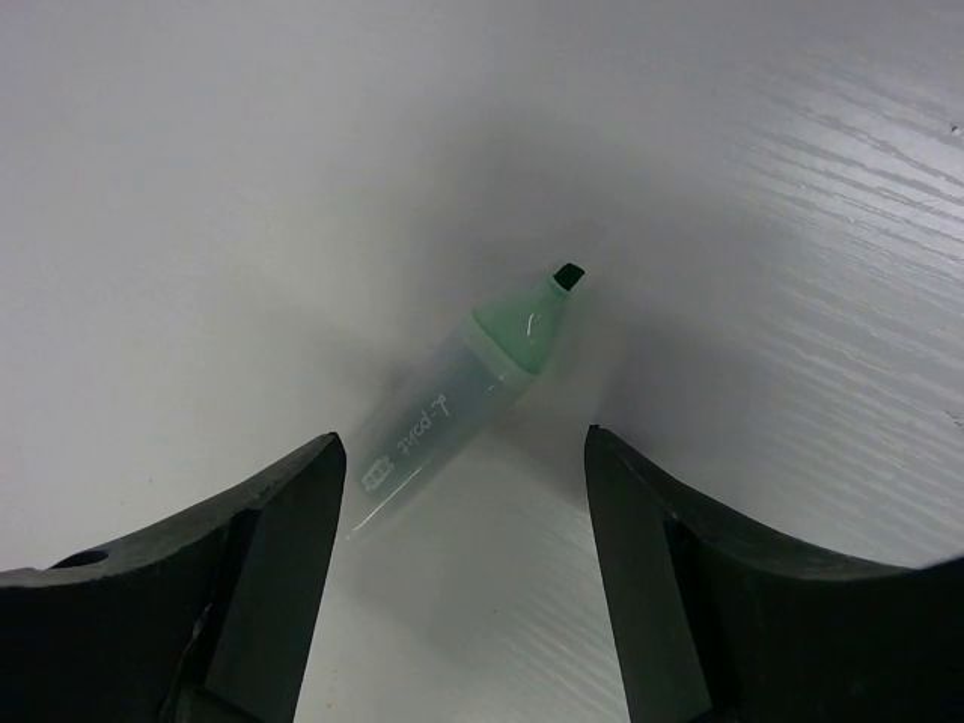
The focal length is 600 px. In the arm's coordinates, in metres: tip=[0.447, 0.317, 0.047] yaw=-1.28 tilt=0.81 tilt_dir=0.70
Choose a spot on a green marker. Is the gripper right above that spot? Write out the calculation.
Green marker: pixel (460, 395)
Spot straight below the gripper: (477, 434)
Offset right in the picture ~ -0.004 m
Offset up in the picture ~ 0.011 m
Picture right, in the arm's axes = (cos(yaw), sin(yaw)) = (cos(-1.28), sin(-1.28)) = (0.287, -0.958)
Picture up, in the arm's axes = (-sin(yaw), cos(yaw)) = (0.958, 0.287)
Move = offset right * picture right + offset up * picture up = -0.004 * (0.287, -0.958) + 0.011 * (0.958, 0.287) = (0.009, 0.007) m
Goal = tip + move = (0.447, 0.317) + (0.009, 0.007) = (0.456, 0.324) m
Distance to move = sqrt(0.009**2 + 0.007**2) = 0.011 m
Lined up (within 0.02 m)? 0.011 < 0.02, so yes
